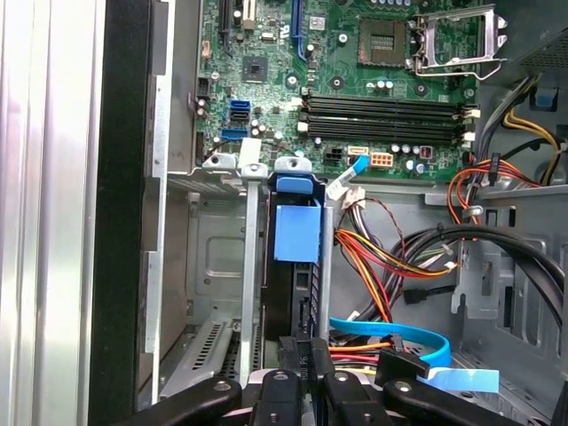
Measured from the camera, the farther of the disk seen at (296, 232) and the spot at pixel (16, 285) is the spot at pixel (16, 285).
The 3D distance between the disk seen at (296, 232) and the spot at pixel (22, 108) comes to 29.9 centimeters.
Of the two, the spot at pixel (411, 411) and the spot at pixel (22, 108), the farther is the spot at pixel (22, 108).
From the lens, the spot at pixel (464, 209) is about 29.0 centimeters away.
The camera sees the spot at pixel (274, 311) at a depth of 16.7 centimeters.
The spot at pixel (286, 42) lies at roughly 30.1 centimeters from the camera.
